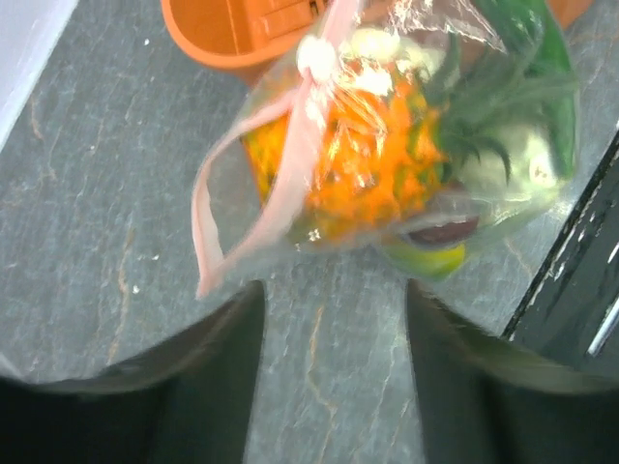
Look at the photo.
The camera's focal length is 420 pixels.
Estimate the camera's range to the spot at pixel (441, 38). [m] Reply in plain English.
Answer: The spot at pixel (441, 38) lies at roughly 0.196 metres from the camera.
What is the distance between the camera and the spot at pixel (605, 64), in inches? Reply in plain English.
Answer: From the viewpoint of this photo, the spot at pixel (605, 64) is 14.7 inches away.
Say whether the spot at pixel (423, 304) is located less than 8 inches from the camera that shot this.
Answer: yes
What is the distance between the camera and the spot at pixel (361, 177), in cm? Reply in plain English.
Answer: The estimated depth of the spot at pixel (361, 177) from the camera is 18.8 centimetres.
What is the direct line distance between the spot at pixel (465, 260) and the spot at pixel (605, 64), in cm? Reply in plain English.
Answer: A string stretched from the spot at pixel (465, 260) to the spot at pixel (605, 64) would measure 22.7 centimetres.
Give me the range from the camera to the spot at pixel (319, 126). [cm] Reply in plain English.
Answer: The range from the camera to the spot at pixel (319, 126) is 18.3 centimetres.
